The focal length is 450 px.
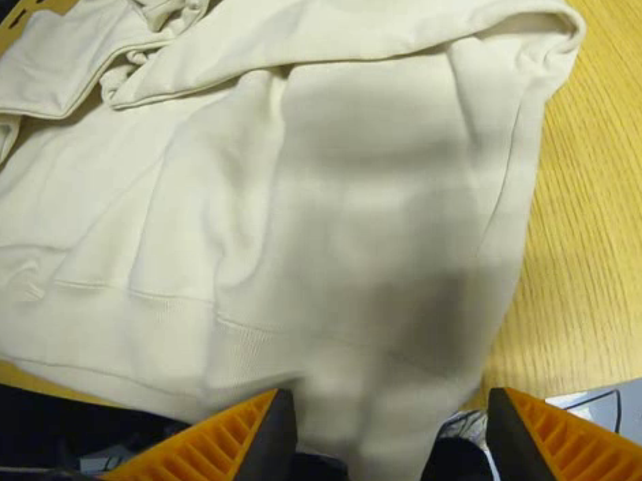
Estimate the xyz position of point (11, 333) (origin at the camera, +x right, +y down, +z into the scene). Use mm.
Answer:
(-212, 74, 236)

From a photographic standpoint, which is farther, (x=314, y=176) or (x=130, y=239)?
(x=130, y=239)

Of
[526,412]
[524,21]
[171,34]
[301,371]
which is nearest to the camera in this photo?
[526,412]

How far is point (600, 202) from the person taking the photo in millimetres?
169

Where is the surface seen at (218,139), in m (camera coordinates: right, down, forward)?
(-0.053, -0.057, 0.213)

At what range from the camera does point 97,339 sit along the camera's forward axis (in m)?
0.215

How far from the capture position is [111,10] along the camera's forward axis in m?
0.373

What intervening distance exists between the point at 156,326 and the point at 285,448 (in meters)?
0.099

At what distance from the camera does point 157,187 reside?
0.685 feet

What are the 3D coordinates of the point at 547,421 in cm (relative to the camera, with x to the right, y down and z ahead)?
(6.7, 6.5, 11.0)

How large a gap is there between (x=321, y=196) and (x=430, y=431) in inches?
4.84

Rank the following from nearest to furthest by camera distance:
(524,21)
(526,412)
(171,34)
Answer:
(526,412) < (524,21) < (171,34)

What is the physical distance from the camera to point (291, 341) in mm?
176

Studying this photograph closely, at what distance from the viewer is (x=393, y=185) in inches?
7.61

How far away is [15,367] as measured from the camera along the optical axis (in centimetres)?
24.1

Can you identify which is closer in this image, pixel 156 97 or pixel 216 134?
pixel 216 134

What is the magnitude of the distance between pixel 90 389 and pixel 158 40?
262mm

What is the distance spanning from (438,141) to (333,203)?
0.200ft

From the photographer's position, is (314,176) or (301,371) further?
(314,176)

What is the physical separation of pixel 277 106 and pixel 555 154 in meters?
0.149

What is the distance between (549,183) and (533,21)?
107mm

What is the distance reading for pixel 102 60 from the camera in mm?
267

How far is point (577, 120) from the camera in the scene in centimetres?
18.6
